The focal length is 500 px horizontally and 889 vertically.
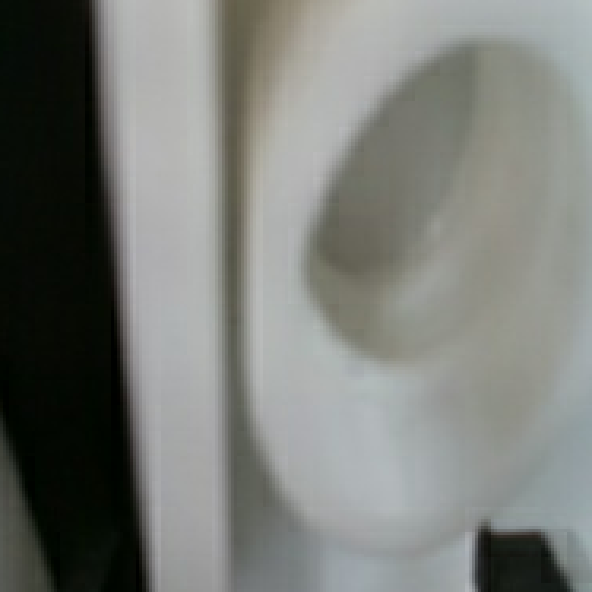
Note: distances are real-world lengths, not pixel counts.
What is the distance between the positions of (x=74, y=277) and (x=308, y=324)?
0.034 m

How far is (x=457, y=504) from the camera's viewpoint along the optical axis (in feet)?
0.294

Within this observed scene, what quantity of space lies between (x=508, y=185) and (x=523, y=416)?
0.024 m

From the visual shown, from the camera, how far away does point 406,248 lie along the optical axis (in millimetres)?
78

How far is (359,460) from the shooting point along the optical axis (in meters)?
0.084

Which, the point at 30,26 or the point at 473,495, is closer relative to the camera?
the point at 30,26

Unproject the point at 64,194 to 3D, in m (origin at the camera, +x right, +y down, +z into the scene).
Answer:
(-0.031, -0.008, 0.067)

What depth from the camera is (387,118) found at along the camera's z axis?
72 millimetres

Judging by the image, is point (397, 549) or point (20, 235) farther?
point (397, 549)

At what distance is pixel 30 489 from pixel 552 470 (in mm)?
91

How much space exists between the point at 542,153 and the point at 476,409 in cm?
2.6

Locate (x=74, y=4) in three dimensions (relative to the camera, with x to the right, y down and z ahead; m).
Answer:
(-0.027, -0.020, 0.060)

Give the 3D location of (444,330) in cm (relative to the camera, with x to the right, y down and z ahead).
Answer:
(2.4, 0.3, 8.2)

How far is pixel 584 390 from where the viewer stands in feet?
0.283

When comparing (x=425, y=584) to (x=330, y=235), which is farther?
(x=425, y=584)

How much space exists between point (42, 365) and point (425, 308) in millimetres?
59

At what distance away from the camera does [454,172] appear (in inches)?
2.97

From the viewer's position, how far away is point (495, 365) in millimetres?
83

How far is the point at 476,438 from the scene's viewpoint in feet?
0.284

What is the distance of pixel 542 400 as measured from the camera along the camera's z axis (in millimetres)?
85
